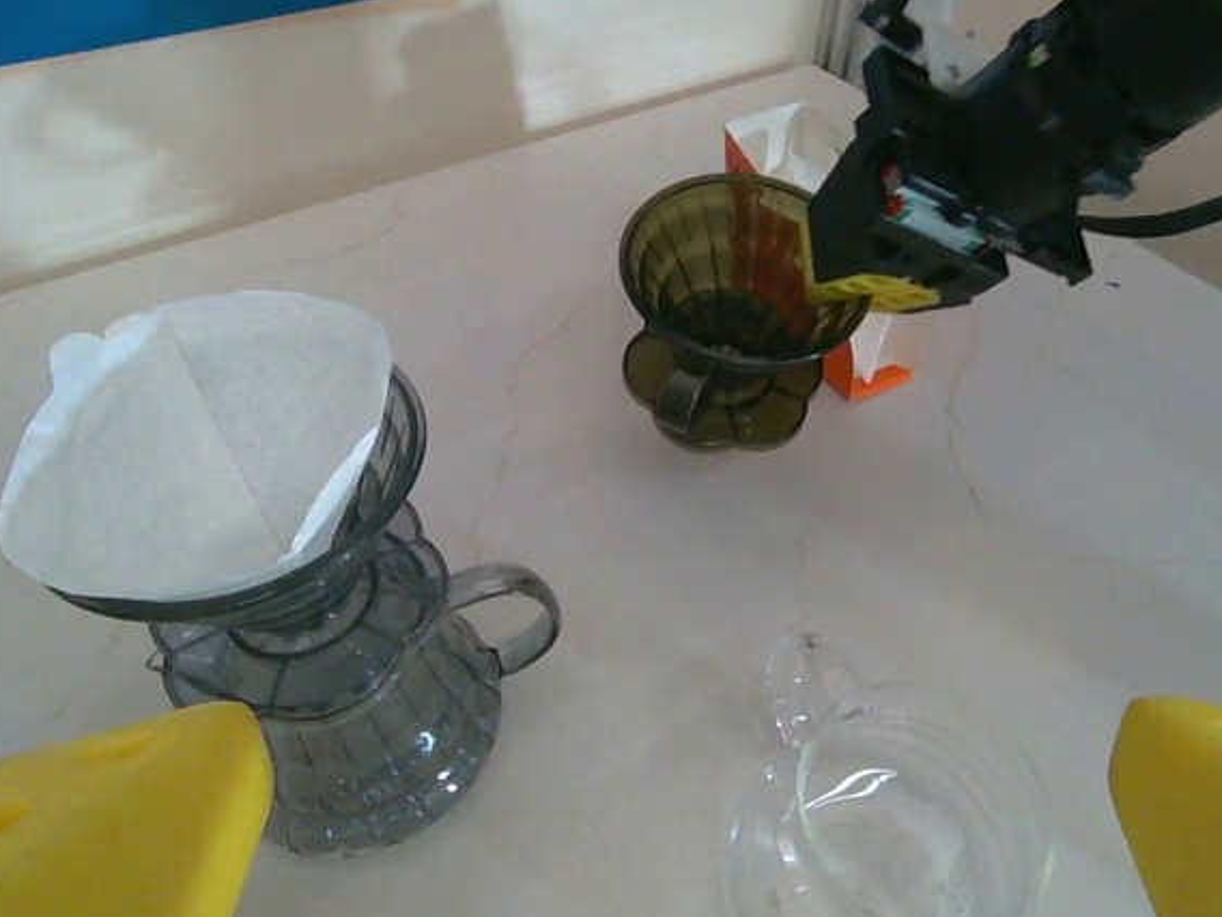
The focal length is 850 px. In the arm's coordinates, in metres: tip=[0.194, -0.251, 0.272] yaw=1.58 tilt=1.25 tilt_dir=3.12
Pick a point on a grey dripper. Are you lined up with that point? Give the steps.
Grey dripper: at (394, 442)
Spot straight below the gripper: below the image
Offset right in the image ≈ -0.080 m
Offset up in the image ≈ 0.135 m
Image right, in the arm's axes = (cos(yaw), sin(yaw)) = (cos(1.58), sin(1.58)) = (-0.009, 1.000)
Image up, in the arm's axes = (-sin(yaw), cos(yaw)) = (-1.000, -0.009)
Move = offset right × image right + offset up × image up = -0.080 × (-0.009, 1.000) + 0.135 × (-1.000, -0.009) = (-0.134, -0.081) m
Goal = tip + move = (0.194, -0.251) + (-0.134, -0.081) = (0.060, -0.332) m
Length of the move = √((-0.134)² + (-0.081)²) = 0.157 m
Lined up (within 0.02 m)? 0.157 ≥ 0.02, so no
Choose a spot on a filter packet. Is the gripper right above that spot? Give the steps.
Filter packet: at (878, 356)
Spot straight below the gripper: below the image
Offset right in the image ≈ 0.135 m
Offset up in the image ≈ 0.357 m
Image right, in the arm's axes = (cos(yaw), sin(yaw)) = (cos(1.58), sin(1.58)) = (-0.009, 1.000)
Image up, in the arm's axes = (-sin(yaw), cos(yaw)) = (-1.000, -0.009)
Move = offset right × image right + offset up × image up = 0.135 × (-0.009, 1.000) + 0.357 × (-1.000, -0.009) = (-0.358, 0.132) m
Goal = tip + move = (0.194, -0.251) + (-0.358, 0.132) = (-0.164, -0.119) m
Length of the move = √((-0.358)² + 0.132²) = 0.382 m
Lined up (within 0.02 m)? 0.382 ≥ 0.02, so no
